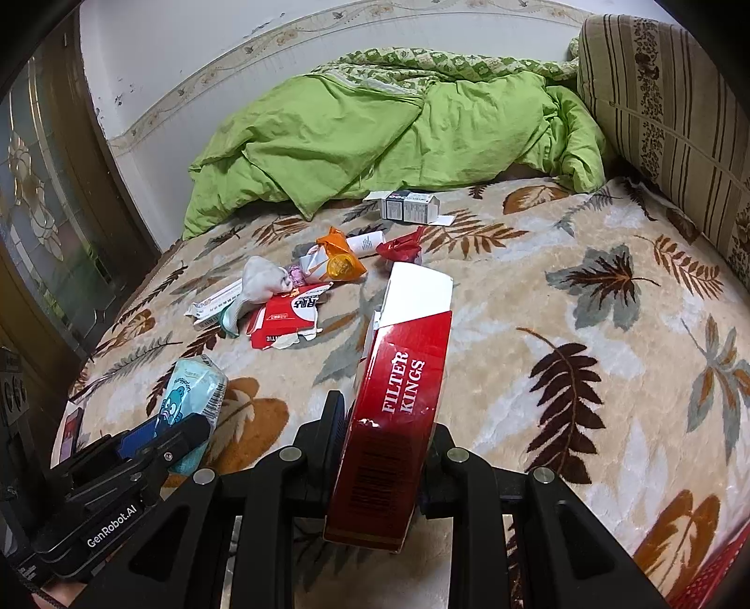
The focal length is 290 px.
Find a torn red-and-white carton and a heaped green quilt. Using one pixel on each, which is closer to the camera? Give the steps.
Torn red-and-white carton: at (399, 373), depth ~ 7.8 cm
Heaped green quilt: at (376, 119), depth ~ 47.8 cm
Compare the depths: 7.8 < 47.8
Closer to the camera: torn red-and-white carton
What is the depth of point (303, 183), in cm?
50.3
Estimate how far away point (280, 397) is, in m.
0.24
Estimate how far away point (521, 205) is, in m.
0.39
